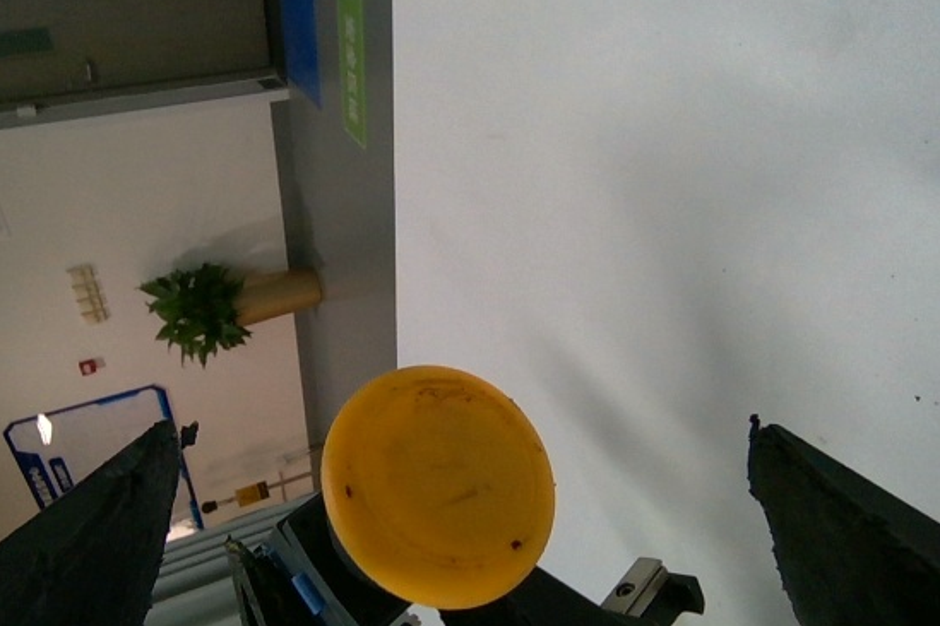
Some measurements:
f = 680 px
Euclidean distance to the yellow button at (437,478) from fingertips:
0.2 in
